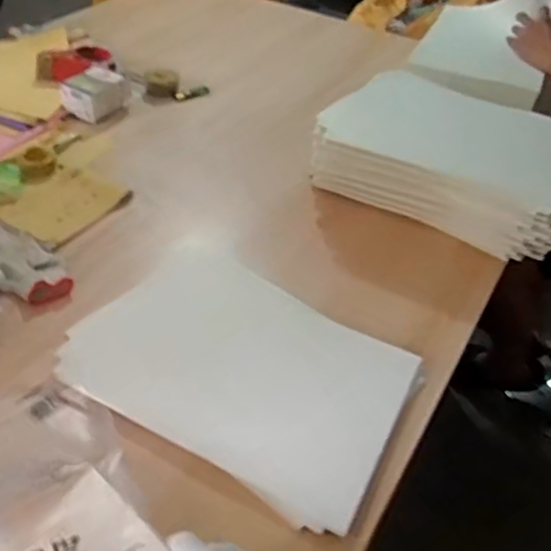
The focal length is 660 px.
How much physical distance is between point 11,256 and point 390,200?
0.581 metres

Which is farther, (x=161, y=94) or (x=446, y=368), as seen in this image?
(x=161, y=94)

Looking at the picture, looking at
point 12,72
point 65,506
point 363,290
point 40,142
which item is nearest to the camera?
point 65,506

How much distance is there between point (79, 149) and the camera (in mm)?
1164

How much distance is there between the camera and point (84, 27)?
1484 millimetres

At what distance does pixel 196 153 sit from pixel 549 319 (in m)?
1.085

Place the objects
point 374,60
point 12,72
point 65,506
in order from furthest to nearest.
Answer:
point 374,60
point 12,72
point 65,506

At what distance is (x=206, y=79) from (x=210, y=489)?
109.3 cm

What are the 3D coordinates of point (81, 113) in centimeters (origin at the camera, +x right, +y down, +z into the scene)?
(-37.2, -31.0, 121.9)

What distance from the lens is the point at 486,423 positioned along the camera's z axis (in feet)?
5.908

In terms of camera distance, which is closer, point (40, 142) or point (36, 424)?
point (36, 424)

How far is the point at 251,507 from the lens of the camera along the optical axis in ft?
2.275

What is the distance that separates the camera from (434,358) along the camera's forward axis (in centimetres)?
87.2

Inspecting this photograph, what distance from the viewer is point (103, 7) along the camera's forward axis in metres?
1.481

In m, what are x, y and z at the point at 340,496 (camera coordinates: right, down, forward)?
(0.068, 0.235, 0.748)

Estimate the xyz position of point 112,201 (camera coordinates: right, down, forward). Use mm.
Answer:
(-265, -121, 1050)

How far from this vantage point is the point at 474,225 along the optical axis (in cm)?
99.5

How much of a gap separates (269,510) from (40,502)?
225 millimetres

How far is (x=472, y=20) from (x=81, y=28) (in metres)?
0.878

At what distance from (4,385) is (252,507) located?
329 millimetres

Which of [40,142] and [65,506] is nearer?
[65,506]

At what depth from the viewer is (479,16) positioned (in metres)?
1.409

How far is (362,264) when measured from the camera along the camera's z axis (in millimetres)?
1004
